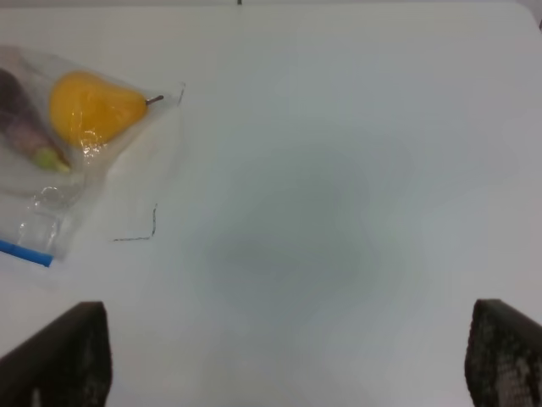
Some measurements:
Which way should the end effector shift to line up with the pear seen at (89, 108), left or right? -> left
